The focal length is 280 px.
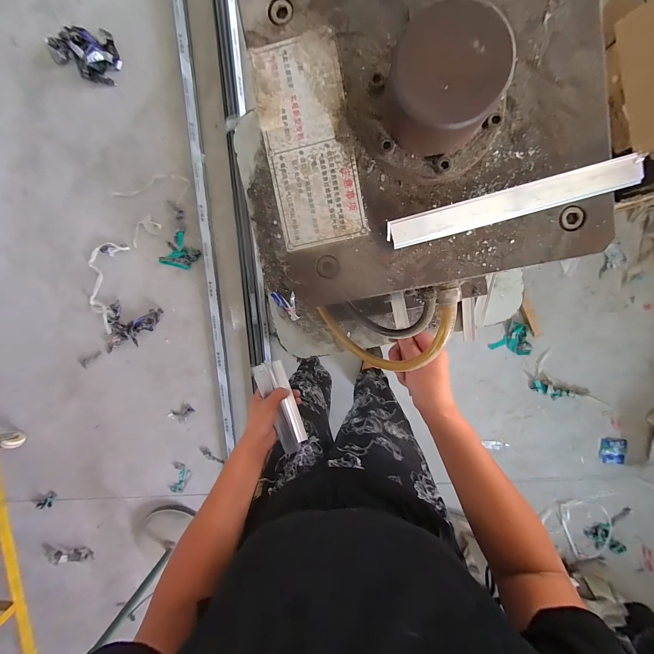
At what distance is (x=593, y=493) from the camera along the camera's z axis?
1.374m

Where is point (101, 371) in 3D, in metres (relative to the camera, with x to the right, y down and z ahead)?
(-1.214, 0.242, 1.499)

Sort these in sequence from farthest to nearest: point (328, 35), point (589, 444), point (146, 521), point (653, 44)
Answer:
point (146, 521) → point (589, 444) → point (653, 44) → point (328, 35)

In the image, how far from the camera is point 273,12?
0.609ft

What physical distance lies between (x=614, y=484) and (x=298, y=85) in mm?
2080

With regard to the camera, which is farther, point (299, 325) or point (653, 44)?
point (653, 44)

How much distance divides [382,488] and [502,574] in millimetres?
161

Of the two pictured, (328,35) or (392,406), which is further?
(392,406)

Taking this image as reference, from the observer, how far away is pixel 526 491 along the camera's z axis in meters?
1.387

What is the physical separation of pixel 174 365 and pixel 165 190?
0.857m

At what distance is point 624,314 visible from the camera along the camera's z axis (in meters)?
1.288

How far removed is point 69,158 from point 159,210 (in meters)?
0.487

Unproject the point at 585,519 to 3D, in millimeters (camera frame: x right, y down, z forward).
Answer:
(1292, 965, 1391)

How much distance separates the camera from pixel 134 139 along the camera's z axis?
4.183 feet

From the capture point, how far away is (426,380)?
0.357 metres

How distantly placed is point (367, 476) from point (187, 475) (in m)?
1.489

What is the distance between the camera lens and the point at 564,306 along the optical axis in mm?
1301

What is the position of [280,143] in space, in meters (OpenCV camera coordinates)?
(-0.033, -0.129, 0.195)

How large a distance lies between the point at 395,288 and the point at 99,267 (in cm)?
169.9

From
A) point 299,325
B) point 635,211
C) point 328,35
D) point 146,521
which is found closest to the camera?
point 328,35

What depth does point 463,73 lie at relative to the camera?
0.465ft

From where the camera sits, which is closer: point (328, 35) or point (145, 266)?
point (328, 35)

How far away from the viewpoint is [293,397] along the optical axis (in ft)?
1.778
